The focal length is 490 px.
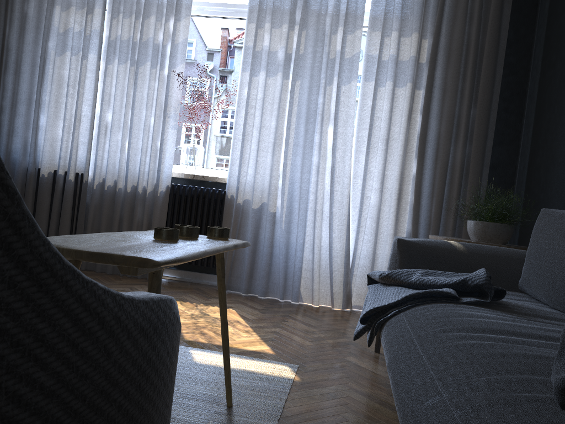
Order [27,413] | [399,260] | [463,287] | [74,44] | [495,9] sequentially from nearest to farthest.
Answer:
[27,413], [463,287], [399,260], [495,9], [74,44]

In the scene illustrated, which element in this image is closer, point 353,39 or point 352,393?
point 352,393

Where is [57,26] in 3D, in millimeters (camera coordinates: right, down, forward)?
(-1767, -1520, 3845)

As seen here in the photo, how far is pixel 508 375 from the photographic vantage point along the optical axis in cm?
90

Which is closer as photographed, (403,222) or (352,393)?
(352,393)

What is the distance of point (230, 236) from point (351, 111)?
125 cm

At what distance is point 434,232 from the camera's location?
336 cm

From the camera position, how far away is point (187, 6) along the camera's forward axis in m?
3.66

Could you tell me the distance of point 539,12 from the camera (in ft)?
11.3

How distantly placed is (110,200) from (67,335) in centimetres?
363

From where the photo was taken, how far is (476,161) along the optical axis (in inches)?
131

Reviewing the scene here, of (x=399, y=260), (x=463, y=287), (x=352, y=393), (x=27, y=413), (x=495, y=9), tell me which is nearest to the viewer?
(x=27, y=413)

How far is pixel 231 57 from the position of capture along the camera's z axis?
4006mm

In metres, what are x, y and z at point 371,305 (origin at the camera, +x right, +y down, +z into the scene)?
(0.34, 0.32, 1.84)

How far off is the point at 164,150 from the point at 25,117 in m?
1.19

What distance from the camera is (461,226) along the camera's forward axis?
339cm

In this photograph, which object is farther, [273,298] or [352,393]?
[273,298]

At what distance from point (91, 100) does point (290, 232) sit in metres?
1.87

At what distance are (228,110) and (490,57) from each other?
6.53 feet

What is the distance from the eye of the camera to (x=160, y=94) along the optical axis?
3.64 m

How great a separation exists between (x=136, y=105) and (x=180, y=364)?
237 centimetres

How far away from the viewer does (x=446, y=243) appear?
231 centimetres

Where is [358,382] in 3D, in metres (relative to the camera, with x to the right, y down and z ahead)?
(0.31, 0.66, 1.98)
